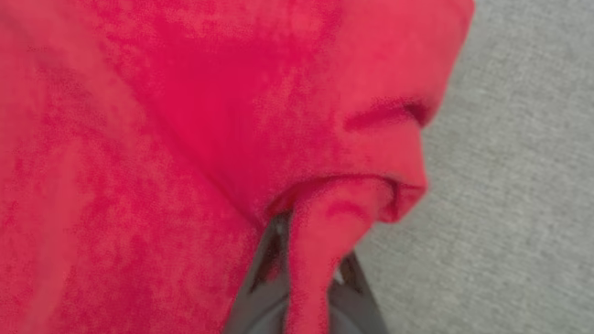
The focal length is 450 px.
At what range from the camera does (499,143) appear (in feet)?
0.47

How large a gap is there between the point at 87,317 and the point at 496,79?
14.6 centimetres

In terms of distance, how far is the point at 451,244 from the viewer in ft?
0.43

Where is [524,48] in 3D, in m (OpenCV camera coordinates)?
(0.080, -0.042, 0.158)

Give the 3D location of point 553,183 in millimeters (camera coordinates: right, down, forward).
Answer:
(81, 5, 138)

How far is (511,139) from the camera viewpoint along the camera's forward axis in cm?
14.4

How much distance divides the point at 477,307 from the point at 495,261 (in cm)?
1.5

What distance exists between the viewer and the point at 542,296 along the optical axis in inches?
4.95

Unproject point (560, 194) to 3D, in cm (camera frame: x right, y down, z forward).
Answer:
(8.3, 0.8, 13.7)

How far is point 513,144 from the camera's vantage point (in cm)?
14.3

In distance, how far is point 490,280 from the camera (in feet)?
0.42

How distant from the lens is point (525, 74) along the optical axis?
15.4 cm

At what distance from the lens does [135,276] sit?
4.50 inches

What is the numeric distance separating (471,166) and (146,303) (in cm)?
10.4

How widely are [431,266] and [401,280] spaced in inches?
0.40

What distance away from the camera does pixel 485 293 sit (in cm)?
12.6
